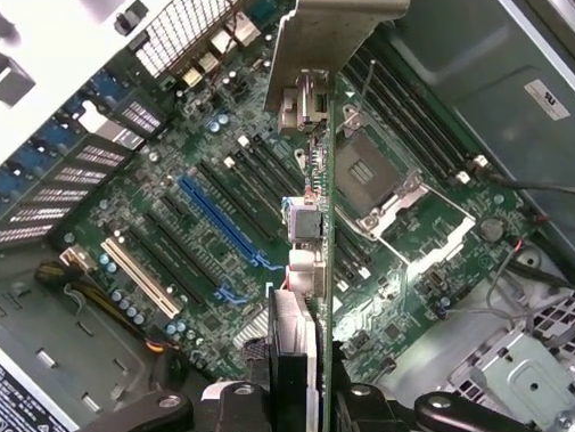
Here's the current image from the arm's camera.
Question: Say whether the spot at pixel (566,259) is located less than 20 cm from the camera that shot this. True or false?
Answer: False

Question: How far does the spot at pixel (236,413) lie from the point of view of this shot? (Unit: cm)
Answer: 9.5 cm

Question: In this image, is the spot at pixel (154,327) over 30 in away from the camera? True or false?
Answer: False

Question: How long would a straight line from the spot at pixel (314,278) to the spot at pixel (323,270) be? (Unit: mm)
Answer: 6 mm

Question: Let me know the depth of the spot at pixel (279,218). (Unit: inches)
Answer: 15.1 in

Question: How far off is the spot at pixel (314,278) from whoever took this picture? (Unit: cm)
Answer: 13.8 cm

